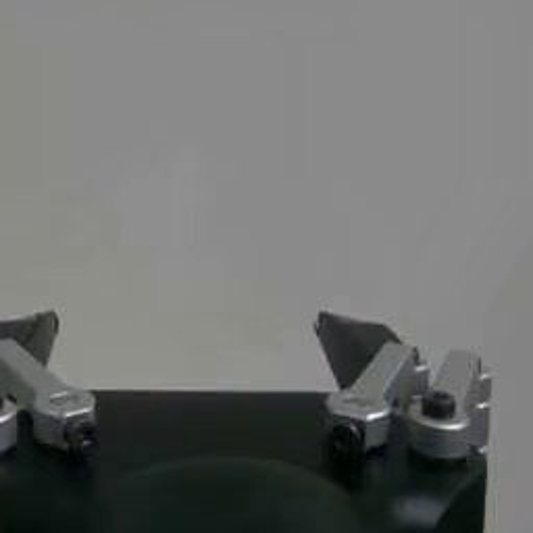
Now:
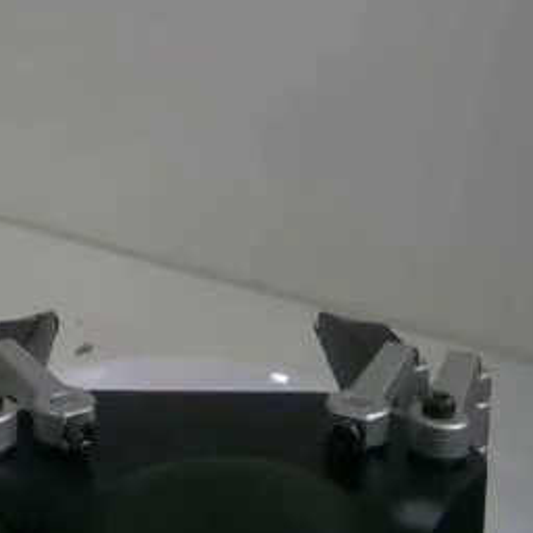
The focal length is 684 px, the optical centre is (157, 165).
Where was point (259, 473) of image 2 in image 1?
on the gripper
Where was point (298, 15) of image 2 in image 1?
[380, 284]
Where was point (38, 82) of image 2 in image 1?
[122, 352]
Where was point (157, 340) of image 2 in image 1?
out of view
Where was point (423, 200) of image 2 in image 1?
out of view
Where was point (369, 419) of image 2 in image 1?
on the gripper
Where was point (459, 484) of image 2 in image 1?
on the gripper
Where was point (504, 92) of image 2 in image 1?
out of view
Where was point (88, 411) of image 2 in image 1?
on the gripper
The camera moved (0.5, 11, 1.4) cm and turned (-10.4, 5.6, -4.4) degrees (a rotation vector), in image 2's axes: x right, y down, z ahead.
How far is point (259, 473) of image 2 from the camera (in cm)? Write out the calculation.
Same point in image 1: it moves with the camera, so can't triangulate
Depth: about 13.4 cm
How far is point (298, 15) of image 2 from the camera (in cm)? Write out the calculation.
Same point in image 1: (380, 284)
Lens distortion: small
Without the rotation = (380, 284) rotated by (10.4, -5.6, 4.4) degrees = (300, 171)
Disparity in y = 171 - 15 = 156 px
Pixels from centre = 171 - 165 = 6 px
Depth = (focal length * move down - pixels from centre * move ahead) / disparity = (684 * 11 - 6 * 1.4) / 156 = (7524 - 8.4) / 156 = 7515.6 / 156 = 48.2 cm
